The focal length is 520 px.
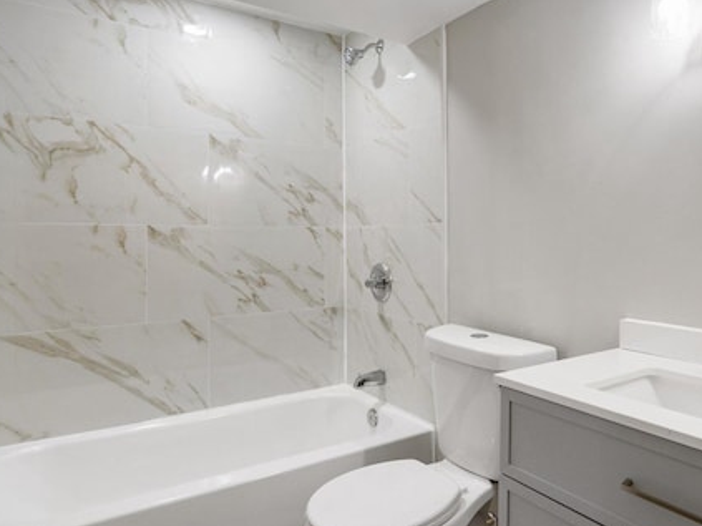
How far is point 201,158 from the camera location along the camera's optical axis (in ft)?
8.06

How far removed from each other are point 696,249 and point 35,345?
2.34 metres

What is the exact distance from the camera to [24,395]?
7.05 feet

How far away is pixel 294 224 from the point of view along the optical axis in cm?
268

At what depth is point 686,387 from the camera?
45.2 inches

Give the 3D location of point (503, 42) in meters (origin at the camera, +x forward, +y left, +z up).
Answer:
(1.81, -0.55, 0.79)

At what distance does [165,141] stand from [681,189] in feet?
6.69

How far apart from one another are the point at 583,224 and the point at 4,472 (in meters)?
2.21

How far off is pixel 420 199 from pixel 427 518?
1.28 meters

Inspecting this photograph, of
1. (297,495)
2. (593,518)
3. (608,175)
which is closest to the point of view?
(593,518)

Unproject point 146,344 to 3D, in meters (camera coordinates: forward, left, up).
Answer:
(2.37, 0.88, -0.36)

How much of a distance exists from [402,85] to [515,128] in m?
0.74

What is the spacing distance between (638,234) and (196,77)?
1.99 meters

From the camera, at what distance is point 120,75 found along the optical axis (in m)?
2.29

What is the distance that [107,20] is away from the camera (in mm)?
2265

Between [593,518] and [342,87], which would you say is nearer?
[593,518]

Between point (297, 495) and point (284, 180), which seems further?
point (284, 180)

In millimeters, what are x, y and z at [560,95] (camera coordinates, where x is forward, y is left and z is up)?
(1595, -672, 537)

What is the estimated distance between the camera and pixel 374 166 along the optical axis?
8.32 ft

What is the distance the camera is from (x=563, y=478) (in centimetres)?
104

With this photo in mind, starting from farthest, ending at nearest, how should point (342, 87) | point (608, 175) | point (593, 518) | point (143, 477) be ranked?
point (342, 87), point (143, 477), point (608, 175), point (593, 518)

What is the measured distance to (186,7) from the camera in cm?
242

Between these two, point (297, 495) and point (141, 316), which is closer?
point (297, 495)
